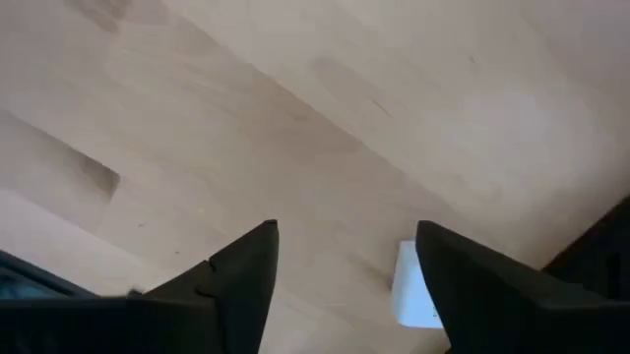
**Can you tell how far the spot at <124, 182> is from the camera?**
19.2 cm.

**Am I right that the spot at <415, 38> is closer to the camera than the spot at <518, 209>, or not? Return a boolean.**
True

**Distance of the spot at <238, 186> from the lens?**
19.4 cm.

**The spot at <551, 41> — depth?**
15.9 cm.

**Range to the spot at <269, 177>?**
19.1 cm.

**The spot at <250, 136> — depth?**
18.1 cm.

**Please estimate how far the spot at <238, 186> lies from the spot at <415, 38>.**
12.8 cm.

